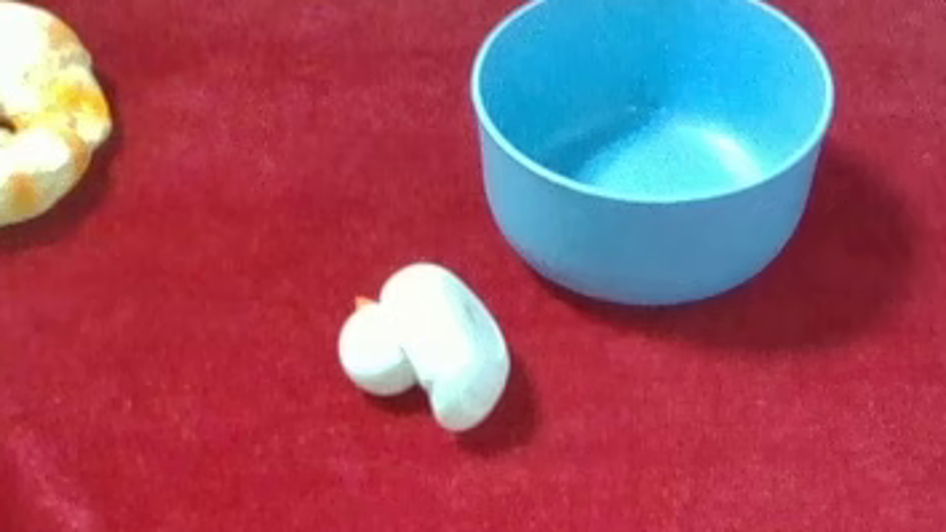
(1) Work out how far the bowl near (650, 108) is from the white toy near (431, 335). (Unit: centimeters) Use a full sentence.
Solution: The estimated distance from the white toy near (431, 335) to the bowl near (650, 108) is 15.9 cm.
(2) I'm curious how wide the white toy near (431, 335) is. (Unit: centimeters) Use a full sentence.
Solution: The true width of the white toy near (431, 335) is 3.5 cm.
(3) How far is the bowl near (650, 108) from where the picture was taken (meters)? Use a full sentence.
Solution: The bowl near (650, 108) appears at a camera distance of 0.585 m.
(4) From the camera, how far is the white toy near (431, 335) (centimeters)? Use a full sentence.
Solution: Measured from the camera, the white toy near (431, 335) is 47.6 cm away.
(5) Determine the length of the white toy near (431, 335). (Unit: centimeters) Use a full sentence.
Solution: The maximum extent of the white toy near (431, 335) is roughly 5.1 cm.
